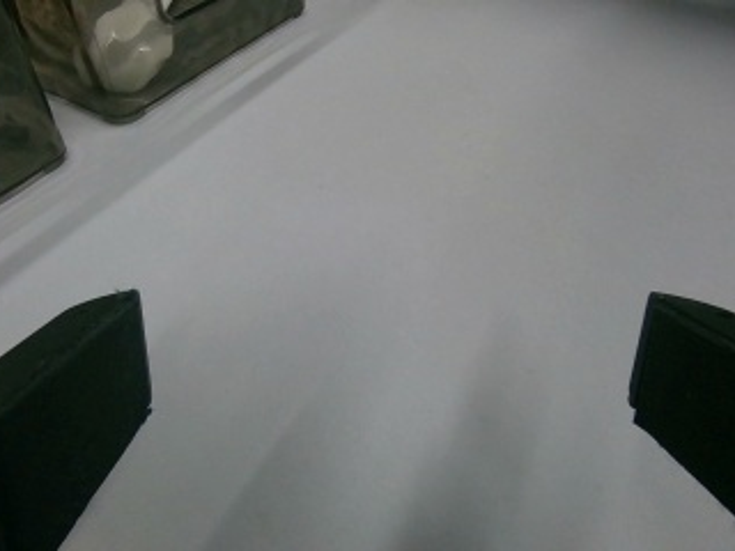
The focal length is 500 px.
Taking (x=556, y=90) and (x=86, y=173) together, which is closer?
(x=86, y=173)

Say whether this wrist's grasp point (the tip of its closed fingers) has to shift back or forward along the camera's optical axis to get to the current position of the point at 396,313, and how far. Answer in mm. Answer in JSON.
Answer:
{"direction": "forward", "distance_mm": 46}

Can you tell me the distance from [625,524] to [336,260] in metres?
0.110

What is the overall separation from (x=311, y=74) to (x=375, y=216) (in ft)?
0.345

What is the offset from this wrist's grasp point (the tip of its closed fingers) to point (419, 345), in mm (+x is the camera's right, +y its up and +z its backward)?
(11, -15, -39)

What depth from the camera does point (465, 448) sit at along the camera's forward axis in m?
0.132

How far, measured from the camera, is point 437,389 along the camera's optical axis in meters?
0.143

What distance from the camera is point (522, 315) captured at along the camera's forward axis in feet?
0.537

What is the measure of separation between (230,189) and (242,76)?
8.4 cm

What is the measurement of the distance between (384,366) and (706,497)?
8.9 centimetres

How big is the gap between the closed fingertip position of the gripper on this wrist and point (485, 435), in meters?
0.051

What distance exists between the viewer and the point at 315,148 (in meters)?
0.210

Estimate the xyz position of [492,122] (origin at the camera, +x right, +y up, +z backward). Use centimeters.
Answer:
(5.8, 7.2, -23.6)

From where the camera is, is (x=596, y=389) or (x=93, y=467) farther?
(x=596, y=389)

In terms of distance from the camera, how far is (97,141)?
7.84 inches

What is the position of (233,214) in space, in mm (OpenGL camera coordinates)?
(-49, 22, -180)

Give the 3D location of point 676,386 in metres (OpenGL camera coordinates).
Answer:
(0.046, -0.017, -0.076)

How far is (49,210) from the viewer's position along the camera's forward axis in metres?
0.173

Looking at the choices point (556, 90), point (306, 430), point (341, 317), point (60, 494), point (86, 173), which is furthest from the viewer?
point (556, 90)

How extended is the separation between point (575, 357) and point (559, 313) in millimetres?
16

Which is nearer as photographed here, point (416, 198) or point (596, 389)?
point (596, 389)

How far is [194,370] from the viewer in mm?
139

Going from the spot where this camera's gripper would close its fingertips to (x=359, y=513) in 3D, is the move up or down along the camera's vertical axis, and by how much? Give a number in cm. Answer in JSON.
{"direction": "down", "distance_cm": 5.1}

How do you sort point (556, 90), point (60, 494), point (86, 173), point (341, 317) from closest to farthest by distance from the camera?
1. point (60, 494)
2. point (341, 317)
3. point (86, 173)
4. point (556, 90)

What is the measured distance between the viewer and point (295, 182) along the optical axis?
0.195m

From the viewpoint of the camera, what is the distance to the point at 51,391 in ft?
0.203
